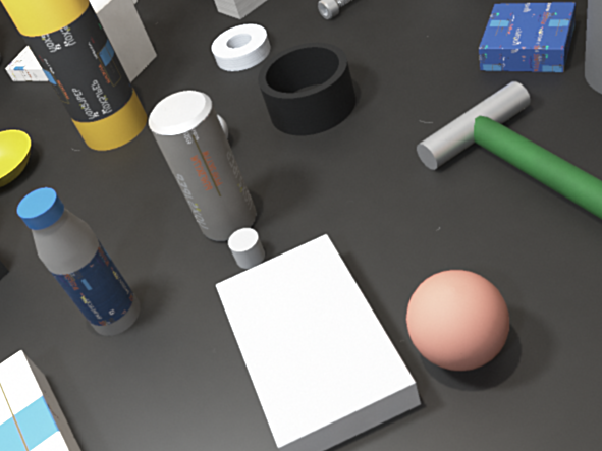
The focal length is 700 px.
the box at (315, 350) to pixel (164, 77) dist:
47.5 centimeters
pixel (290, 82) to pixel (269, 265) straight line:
26.7 centimeters
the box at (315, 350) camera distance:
49.2 centimeters
